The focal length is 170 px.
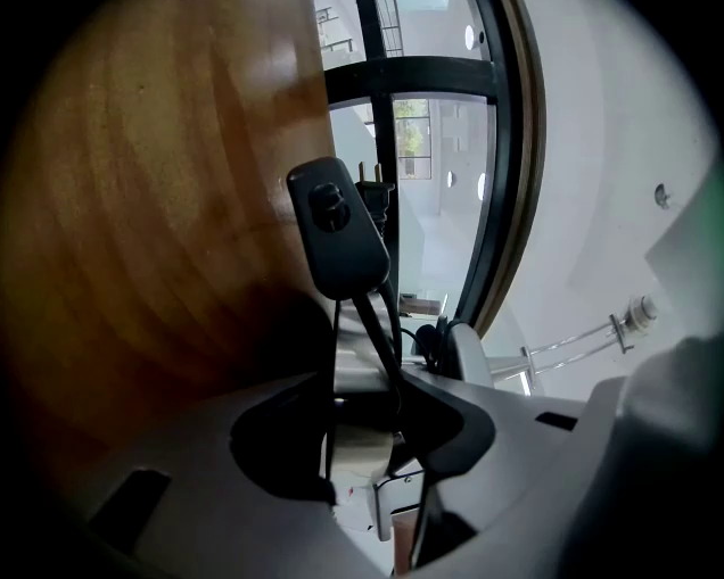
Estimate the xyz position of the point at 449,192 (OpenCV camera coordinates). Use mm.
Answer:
(2863, -3194, 4867)

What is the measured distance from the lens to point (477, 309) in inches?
12.98

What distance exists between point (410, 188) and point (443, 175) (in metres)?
1.223

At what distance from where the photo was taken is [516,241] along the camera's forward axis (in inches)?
8.78

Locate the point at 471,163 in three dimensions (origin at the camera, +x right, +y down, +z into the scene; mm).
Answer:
(3075, -3552, 3683)

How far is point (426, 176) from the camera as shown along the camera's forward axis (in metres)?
5.350

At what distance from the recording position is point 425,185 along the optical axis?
540.4 centimetres

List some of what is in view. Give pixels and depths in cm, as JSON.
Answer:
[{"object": "railing", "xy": [499, 170], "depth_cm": 18.0}]

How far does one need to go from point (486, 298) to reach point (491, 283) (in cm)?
3.6

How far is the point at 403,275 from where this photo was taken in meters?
2.091

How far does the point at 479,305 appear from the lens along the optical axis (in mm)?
321

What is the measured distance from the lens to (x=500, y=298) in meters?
0.294

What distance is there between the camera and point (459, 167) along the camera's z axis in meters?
4.142

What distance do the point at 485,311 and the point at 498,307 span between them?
0.028 meters
